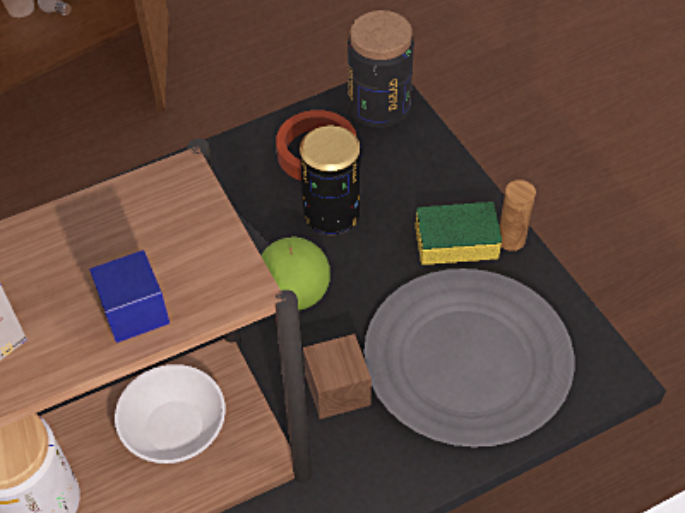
Give me the depth of the spot at pixel (382,26). (in cm) Use a full sentence.
The spot at pixel (382,26) has a depth from the camera of 127.4 centimetres.
Please give distance of the cylinder at (516,214) from the jar at (21,479). (in cm) Use a full sentence.
distance from the cylinder at (516,214) to the jar at (21,479) is roughly 59.3 centimetres
Out of the cylinder at (516,214) and the jar at (21,479), which one is the farther away? Use a full sentence.
When the cylinder at (516,214) and the jar at (21,479) are compared by camera distance, the farther is the cylinder.
Between the spot at pixel (495,419) and the spot at pixel (379,91), what's closest to the camera? Use a full sentence.
Between the spot at pixel (495,419) and the spot at pixel (379,91), the one closer to the camera is the spot at pixel (495,419).
Assess if the spot at pixel (185,188) is at a larger distance from the camera than the bowl at (170,414). Write 1 for yes and 0 for no.
0
